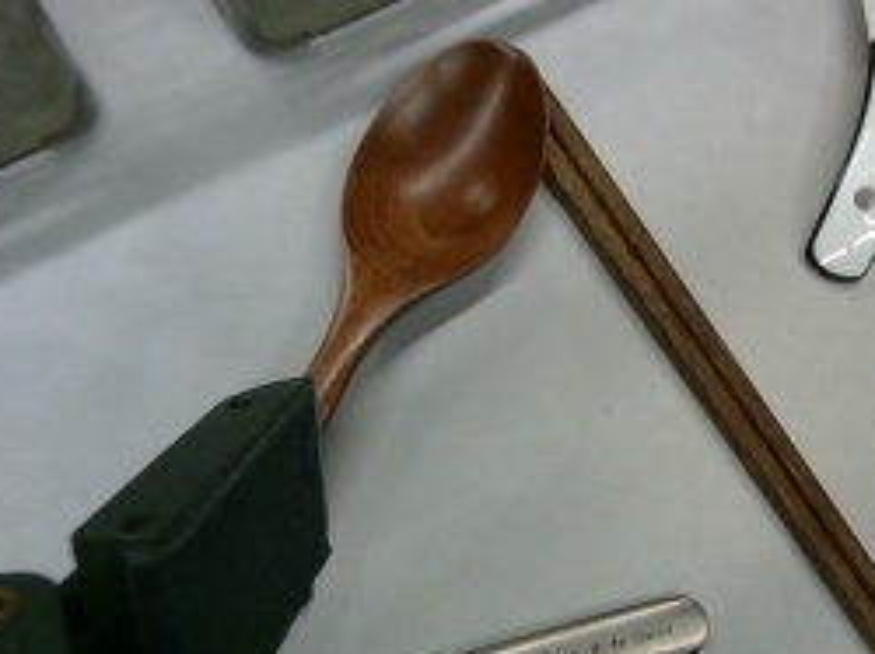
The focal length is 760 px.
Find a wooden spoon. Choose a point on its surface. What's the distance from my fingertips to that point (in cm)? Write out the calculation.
Where the fingertips would meet: pixel (618, 408), depth ≈ 11.2 cm
Wooden spoon: pixel (449, 162), depth ≈ 16.5 cm
Ahead = object depth - fingertip depth = 16.5 - 11.2 = 5.3 cm
Right of the fingertips ≈ -3.2 cm
Down from the fingertips ≈ -5.0 cm
Distance = sqrt(ahead^2 + right^2 + down^2) = sqrt(5.3^2 + (-3.2)^2 + (-5.0)^2) = 8.0 cm
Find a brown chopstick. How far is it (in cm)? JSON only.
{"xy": [607, 222], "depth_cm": 18.4}
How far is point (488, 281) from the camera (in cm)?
17.9
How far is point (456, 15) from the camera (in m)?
0.20
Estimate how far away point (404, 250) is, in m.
0.16
